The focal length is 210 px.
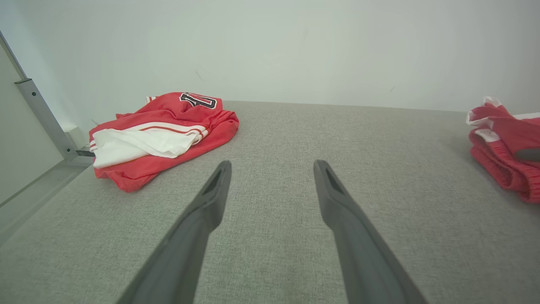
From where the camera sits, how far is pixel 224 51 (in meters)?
0.58

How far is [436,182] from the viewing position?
242 millimetres

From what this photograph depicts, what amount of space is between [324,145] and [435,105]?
0.53 metres

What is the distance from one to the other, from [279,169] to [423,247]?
0.552ft

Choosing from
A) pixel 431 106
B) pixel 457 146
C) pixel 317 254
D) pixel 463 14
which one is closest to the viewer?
pixel 317 254

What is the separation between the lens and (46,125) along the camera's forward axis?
0.66 meters

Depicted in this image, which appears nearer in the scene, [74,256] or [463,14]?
[74,256]

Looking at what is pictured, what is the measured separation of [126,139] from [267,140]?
0.19 m

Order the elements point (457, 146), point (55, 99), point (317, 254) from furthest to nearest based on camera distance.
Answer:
point (55, 99) → point (457, 146) → point (317, 254)

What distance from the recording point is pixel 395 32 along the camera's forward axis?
51.1 cm

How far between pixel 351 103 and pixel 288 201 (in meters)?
0.50

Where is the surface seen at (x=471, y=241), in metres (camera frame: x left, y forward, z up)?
(-0.194, 0.188, -0.078)

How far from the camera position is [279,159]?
0.28 m

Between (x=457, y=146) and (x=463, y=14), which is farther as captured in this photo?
(x=463, y=14)

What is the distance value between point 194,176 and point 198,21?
0.50m

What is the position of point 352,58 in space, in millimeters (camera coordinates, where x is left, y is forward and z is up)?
(-227, 555, 281)

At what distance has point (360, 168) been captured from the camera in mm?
262

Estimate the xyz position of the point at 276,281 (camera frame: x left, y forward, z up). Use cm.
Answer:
(-0.5, 16.9, -10.0)

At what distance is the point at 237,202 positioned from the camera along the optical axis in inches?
8.90

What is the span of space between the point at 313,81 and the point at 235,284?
0.57 m

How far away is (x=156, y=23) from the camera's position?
0.56 m

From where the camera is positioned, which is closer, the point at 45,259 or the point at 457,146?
the point at 45,259

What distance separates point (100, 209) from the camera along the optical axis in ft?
0.75
